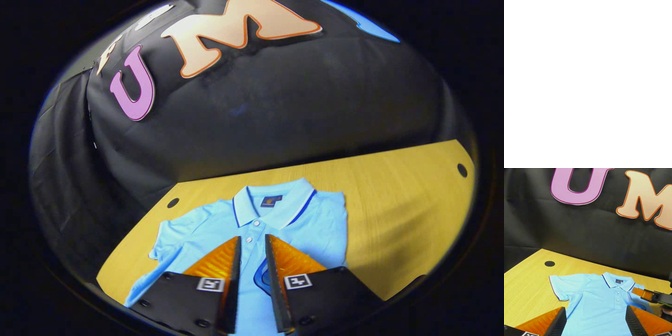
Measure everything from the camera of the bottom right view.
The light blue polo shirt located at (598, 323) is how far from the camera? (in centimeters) 29.7 cm.
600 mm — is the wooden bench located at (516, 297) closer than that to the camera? yes
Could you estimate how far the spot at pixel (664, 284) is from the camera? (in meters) Roughly 0.538 m from the viewpoint.
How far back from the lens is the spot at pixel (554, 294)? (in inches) Roughly 15.8 in.
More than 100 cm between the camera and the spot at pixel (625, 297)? no
